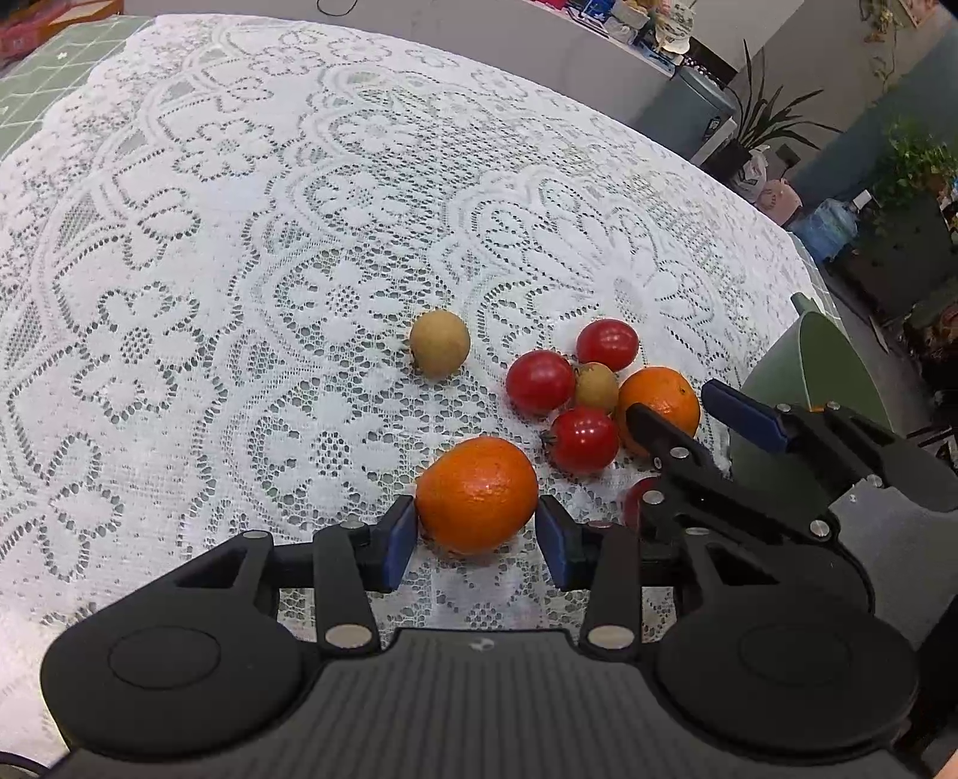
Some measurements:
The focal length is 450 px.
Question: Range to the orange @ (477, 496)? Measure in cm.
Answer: 13.4 centimeters

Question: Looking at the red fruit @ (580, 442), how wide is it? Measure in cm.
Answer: 3.3 centimeters

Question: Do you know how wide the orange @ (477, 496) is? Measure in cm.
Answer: 4.0 centimeters

